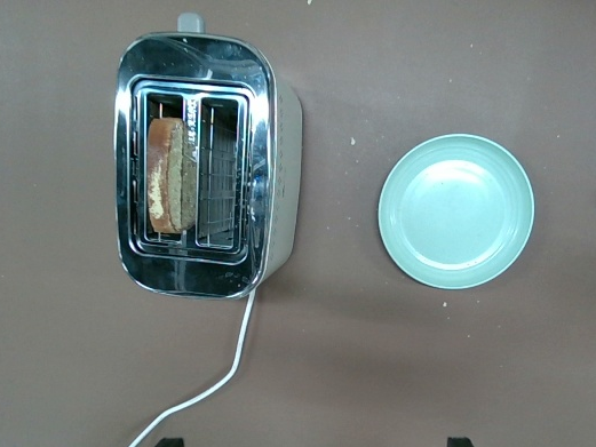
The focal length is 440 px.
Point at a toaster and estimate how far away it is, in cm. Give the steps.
Location: (208, 80)
Edge pixels: (202, 296), (211, 35)
Span in the image = √((211 - 202)² + (296 - 35)²) = 261 px
Physical span ≈ 24.1 cm
Depth = focal length · physical span / span in the image = 440 · 24.1 / 261 = 40.6 cm
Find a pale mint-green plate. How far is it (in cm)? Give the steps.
Location: (458, 205)
Edge pixels: (379, 211), (533, 211)
Span in the image = 533 - 379 = 154 px
Physical span ≈ 19.7 cm
Depth = focal length · physical span / span in the image = 440 · 19.7 / 154 = 56.3 cm
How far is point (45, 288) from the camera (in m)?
0.646
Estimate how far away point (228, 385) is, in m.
0.662
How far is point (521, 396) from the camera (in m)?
0.640
